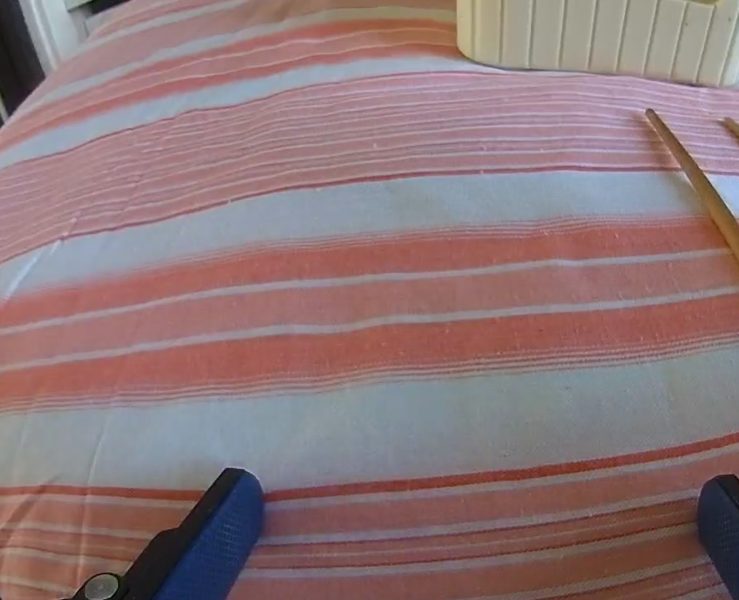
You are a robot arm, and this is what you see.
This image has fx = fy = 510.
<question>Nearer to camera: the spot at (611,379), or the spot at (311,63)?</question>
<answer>the spot at (611,379)</answer>
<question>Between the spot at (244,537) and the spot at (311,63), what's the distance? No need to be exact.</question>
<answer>232 millimeters</answer>
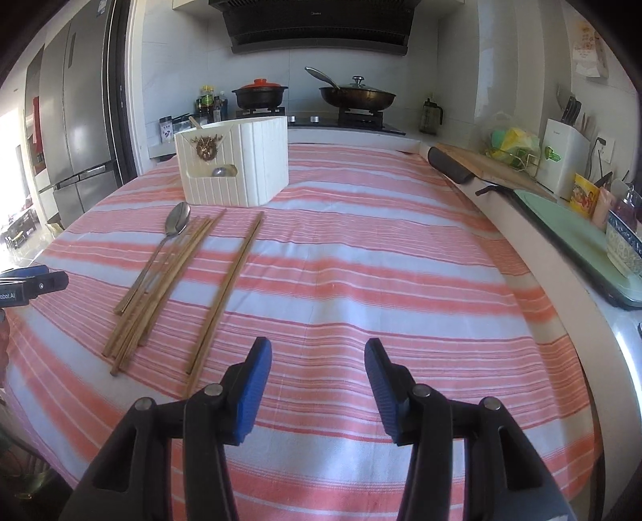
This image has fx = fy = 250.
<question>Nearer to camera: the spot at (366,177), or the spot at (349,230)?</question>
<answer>the spot at (349,230)</answer>
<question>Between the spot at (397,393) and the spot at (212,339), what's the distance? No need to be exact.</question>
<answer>142 millimeters</answer>
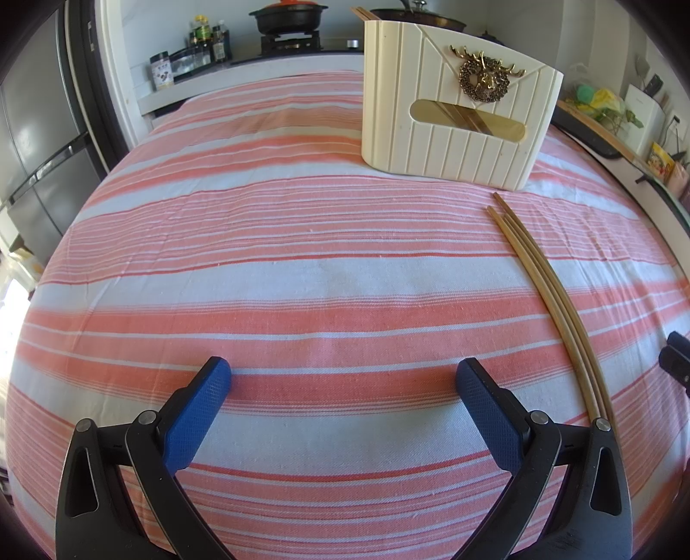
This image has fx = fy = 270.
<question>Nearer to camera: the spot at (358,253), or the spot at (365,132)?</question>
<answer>the spot at (358,253)</answer>
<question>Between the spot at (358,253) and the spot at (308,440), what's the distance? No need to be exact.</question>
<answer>99 millimeters</answer>
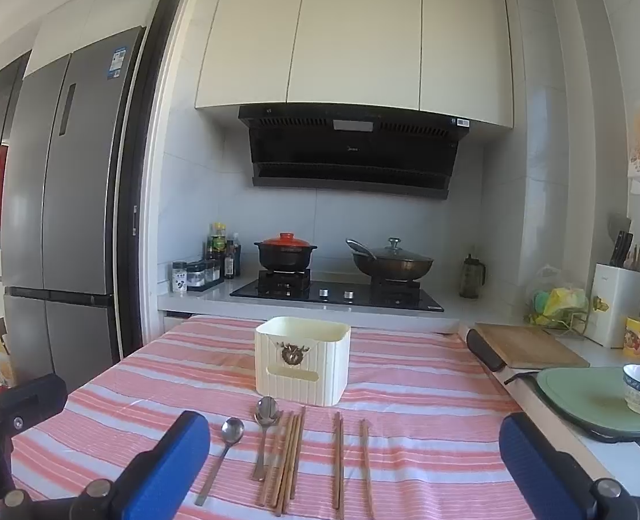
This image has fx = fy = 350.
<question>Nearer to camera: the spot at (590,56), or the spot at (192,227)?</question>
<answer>the spot at (590,56)</answer>
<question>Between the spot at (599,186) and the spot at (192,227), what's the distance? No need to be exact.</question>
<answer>1548 millimeters</answer>
